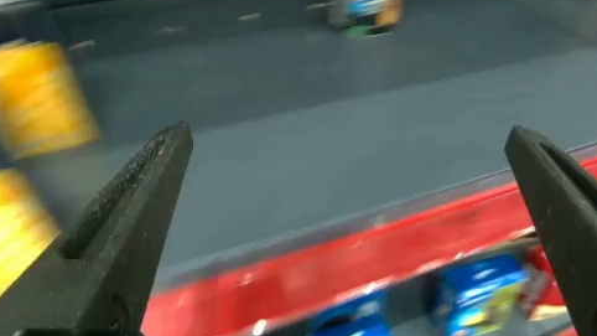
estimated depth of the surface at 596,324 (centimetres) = 8.1
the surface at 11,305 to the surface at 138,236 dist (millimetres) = 25
